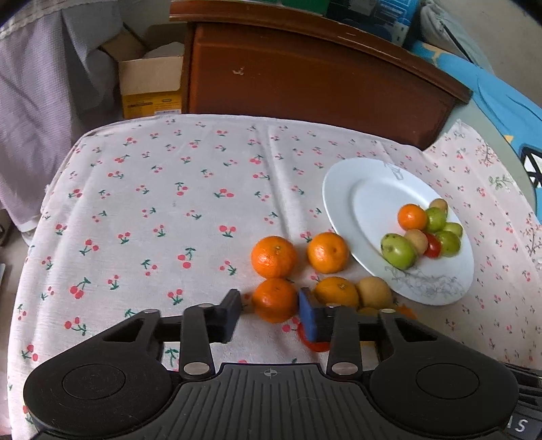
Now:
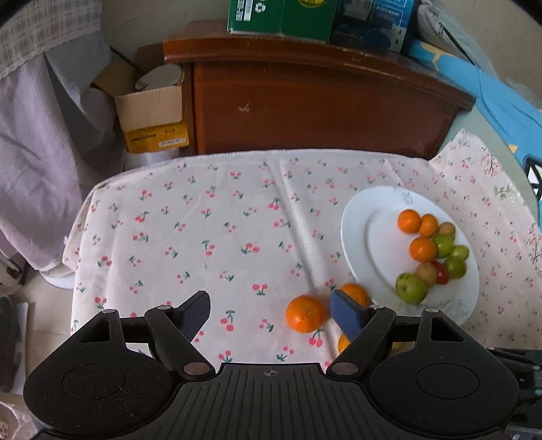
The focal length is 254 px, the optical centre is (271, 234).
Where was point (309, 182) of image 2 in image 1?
[296, 147]
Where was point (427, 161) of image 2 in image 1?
[421, 151]
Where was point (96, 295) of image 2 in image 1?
[58, 223]
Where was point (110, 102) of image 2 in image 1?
[114, 66]
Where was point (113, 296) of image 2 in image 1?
[74, 223]
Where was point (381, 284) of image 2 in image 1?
[363, 243]
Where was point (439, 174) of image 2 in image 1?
[433, 164]
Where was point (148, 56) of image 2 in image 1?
[158, 35]
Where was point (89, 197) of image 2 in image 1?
[76, 144]
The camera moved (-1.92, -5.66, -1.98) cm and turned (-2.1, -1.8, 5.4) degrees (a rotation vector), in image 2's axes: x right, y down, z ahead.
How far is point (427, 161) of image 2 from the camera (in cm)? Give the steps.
Same point in image 1: (421, 151)
Lens distortion: too large to triangulate
Depth by eye ≈ 39.8 cm
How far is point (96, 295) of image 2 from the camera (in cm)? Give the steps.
Same point in image 1: (58, 223)
Lens distortion: too large to triangulate
Depth by eye ≈ 19.2 cm
